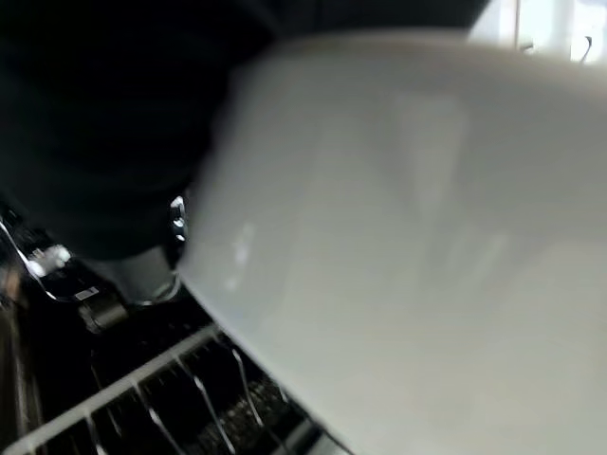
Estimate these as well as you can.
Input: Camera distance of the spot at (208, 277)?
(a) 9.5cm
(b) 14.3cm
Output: a
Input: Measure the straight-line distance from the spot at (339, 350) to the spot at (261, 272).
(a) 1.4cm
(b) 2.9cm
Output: b
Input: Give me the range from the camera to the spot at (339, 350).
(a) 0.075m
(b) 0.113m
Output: a
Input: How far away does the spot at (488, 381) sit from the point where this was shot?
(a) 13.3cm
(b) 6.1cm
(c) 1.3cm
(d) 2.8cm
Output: b
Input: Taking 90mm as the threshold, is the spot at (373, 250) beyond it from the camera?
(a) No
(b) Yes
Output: a
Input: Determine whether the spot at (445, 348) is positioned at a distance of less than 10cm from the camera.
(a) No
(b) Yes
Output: b
